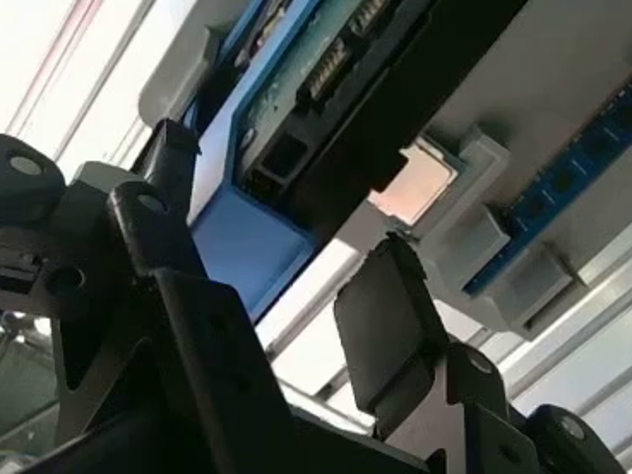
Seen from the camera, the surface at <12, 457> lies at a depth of 59.4 inches.
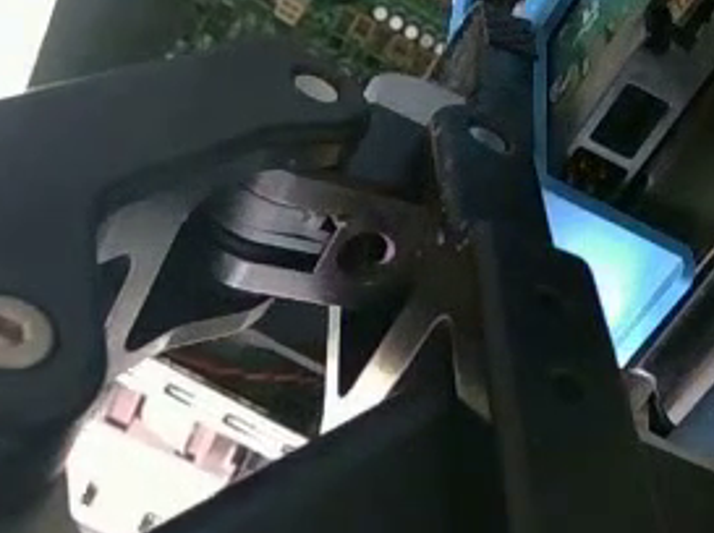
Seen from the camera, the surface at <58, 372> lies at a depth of 2.8 inches.
